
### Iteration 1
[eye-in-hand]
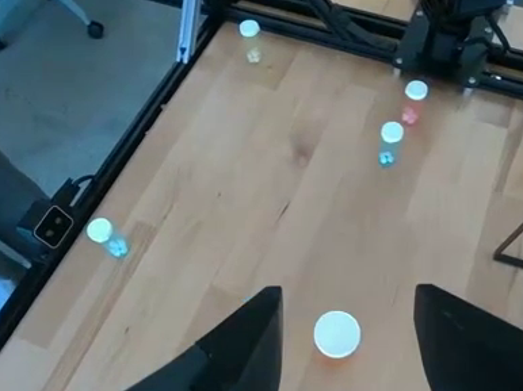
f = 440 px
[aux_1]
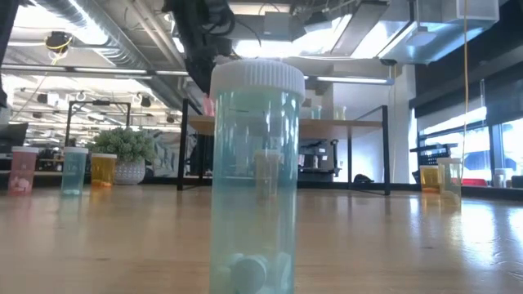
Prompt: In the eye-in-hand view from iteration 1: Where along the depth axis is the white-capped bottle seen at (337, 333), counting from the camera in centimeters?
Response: Approx. 43.0 cm.


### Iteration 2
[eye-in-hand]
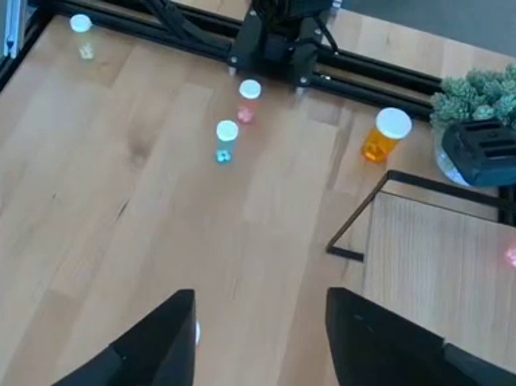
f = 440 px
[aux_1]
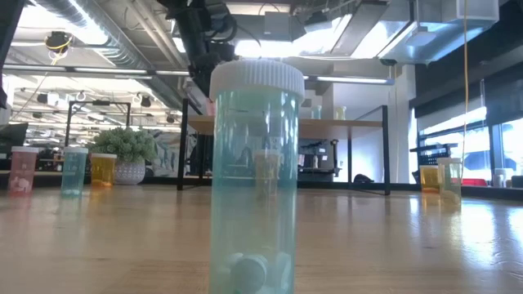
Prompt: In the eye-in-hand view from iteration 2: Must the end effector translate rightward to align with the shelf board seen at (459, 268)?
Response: Yes.


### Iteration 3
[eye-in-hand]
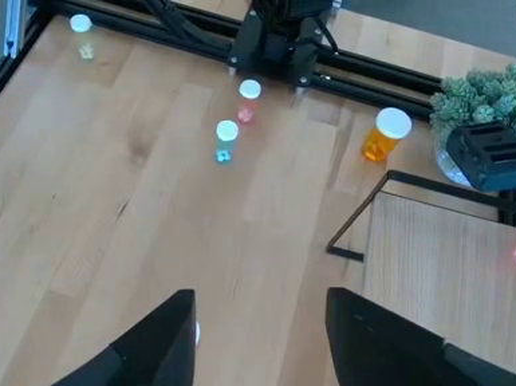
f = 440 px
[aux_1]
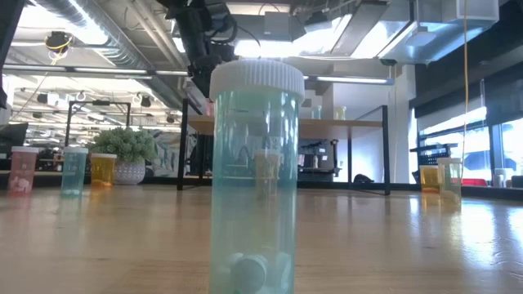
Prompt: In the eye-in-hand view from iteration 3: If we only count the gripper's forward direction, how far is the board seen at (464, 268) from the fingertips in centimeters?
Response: Approx. 25.9 cm.

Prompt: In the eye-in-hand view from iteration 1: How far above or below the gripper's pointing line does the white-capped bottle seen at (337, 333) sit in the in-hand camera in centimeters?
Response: 18.4 cm down.

